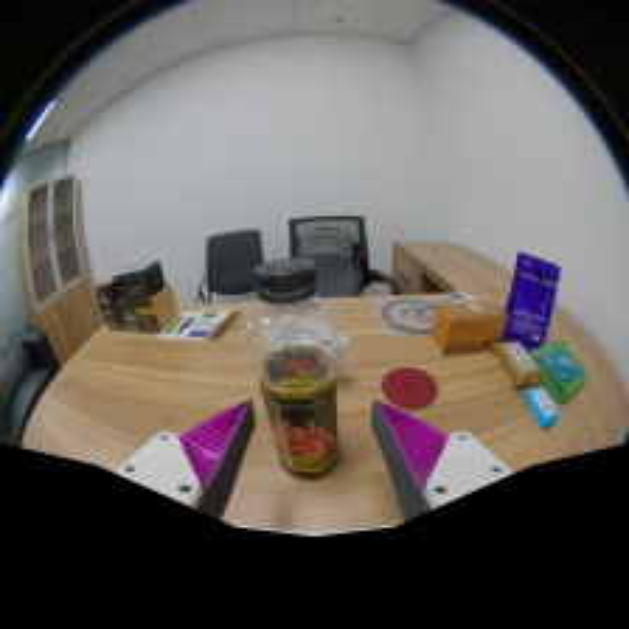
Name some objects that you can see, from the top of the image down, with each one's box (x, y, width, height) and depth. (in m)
- black office chair: [289, 216, 113, 82], 1.175 m
- black office chair: [197, 230, 67, 73], 1.431 m
- plastic bottle: [247, 258, 101, 219], 0.156 m
- black box: [115, 261, 51, 39], 0.472 m
- orange cardboard box: [430, 300, 78, 54], 0.374 m
- red round coaster: [382, 368, 56, 42], 0.342 m

